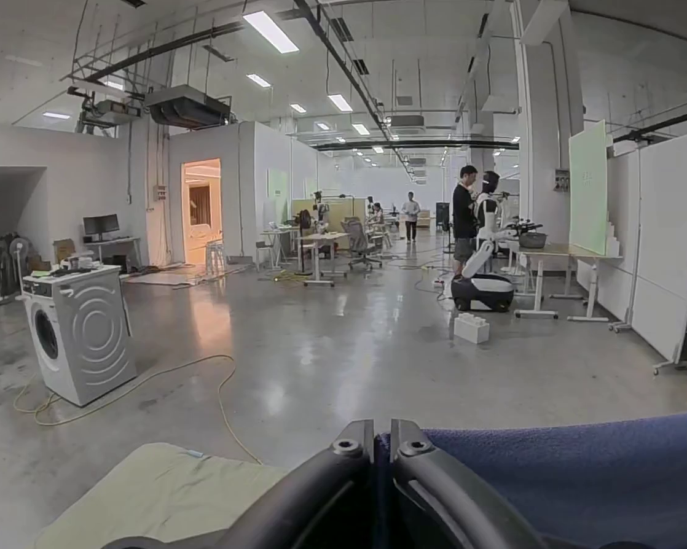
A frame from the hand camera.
The depth at point column 604, row 144 is 8.9 feet.
Looking through the camera, point column 667, row 288 is about 6.5 feet away.
In camera coordinates, point column 358, row 16 has a depth of 17.9 feet.
The depth of point column 107, row 285 is 6.8 feet.
The camera sees point column 644, row 347 at a depth of 7.4 feet.
